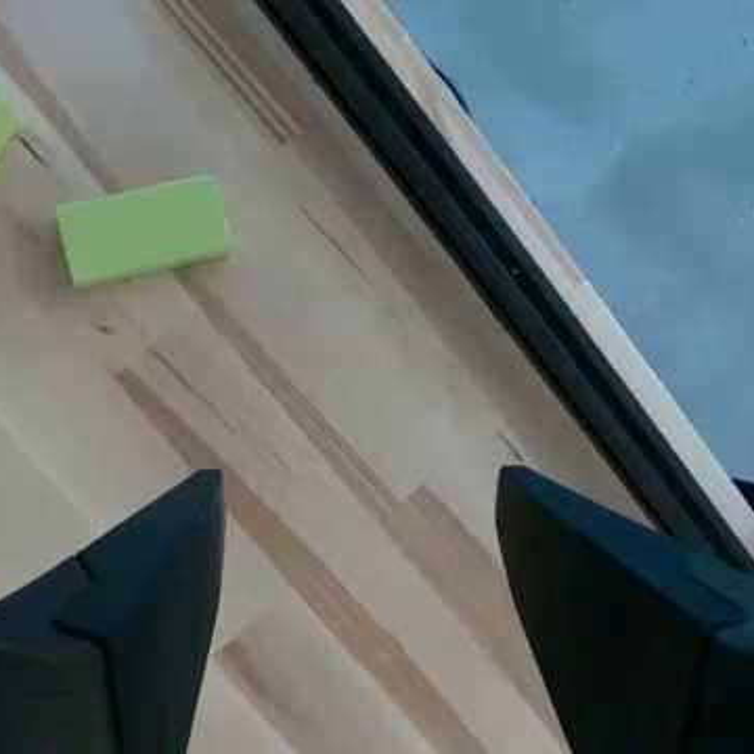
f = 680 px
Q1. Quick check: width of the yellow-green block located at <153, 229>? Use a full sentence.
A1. The breadth of the yellow-green block located at <153, 229> is about 30 mm.

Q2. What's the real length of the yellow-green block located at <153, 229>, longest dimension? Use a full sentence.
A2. The longest side of the yellow-green block located at <153, 229> is approximately 60 mm.

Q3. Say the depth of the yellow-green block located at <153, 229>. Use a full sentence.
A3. The image puts the yellow-green block located at <153, 229> at a depth of 254 mm.

